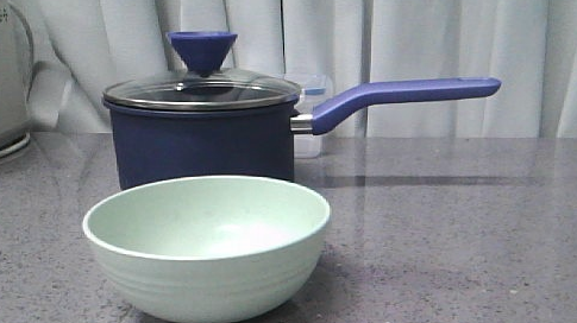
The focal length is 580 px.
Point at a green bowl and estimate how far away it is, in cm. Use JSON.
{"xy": [208, 246], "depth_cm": 38.8}
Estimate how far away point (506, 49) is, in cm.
68.9
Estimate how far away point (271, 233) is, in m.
0.38
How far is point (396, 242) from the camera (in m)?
0.43
